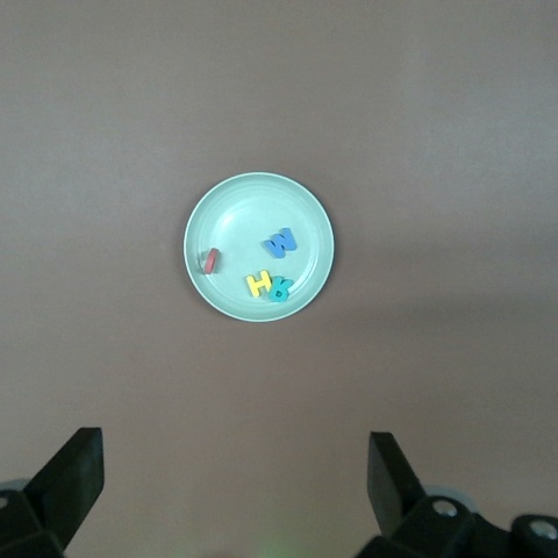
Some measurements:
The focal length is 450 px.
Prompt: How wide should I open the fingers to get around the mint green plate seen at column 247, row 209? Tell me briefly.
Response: About 19.9 cm, judging by the image.

